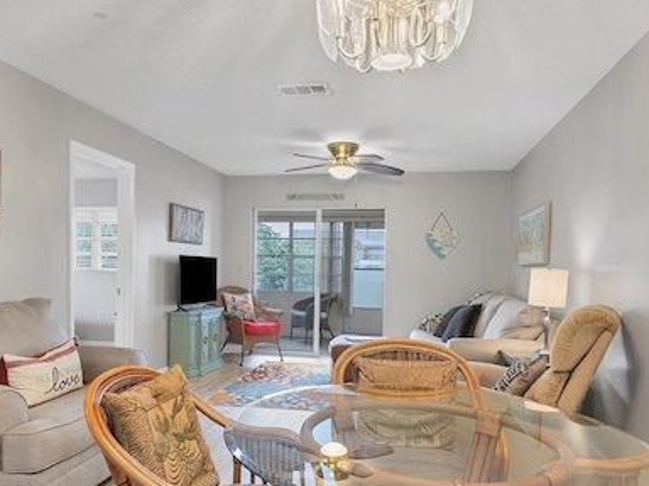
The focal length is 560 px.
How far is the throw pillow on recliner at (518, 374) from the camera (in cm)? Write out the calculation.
Edges: (543, 353), (506, 393)
Actual span ≈ 30.5 cm
Apparent span = √((543 − 506)² + (393 − 353)²) = 54 px
Depth = focal length × actual span ÷ apparent span = 560 × 30.5 ÷ 54 = 316.3 cm
